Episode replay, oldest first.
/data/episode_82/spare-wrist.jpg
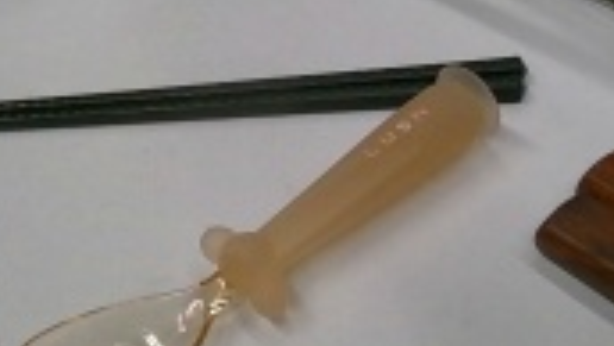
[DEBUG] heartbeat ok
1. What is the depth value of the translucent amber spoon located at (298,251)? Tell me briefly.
It's 18.0 centimeters away.
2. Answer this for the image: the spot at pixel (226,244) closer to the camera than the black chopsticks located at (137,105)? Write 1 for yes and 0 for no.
1
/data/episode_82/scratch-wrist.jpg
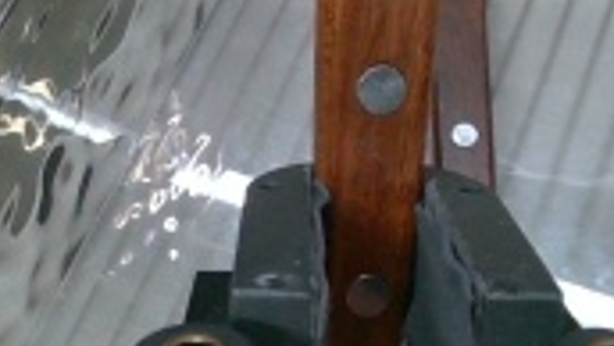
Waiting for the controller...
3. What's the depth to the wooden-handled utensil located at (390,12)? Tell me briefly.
The depth is 7.5 centimeters.
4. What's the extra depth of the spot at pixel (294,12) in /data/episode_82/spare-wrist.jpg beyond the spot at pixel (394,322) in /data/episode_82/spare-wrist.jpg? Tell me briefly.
8.9 centimeters farther.
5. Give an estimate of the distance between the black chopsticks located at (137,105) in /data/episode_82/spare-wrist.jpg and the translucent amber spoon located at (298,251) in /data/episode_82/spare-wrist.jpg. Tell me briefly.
Roughly 7.9 centimeters.
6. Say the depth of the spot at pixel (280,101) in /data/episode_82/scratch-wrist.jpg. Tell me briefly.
Estimated at 20.1 centimeters.
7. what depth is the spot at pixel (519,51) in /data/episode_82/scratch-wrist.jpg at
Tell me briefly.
I'd say 20.2 centimeters.
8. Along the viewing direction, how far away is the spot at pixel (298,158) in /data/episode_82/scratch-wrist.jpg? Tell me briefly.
Looks like 19.5 centimeters.
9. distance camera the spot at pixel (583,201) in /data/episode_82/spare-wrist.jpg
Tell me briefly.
The spot at pixel (583,201) in /data/episode_82/spare-wrist.jpg sits about 17.0 centimeters away.
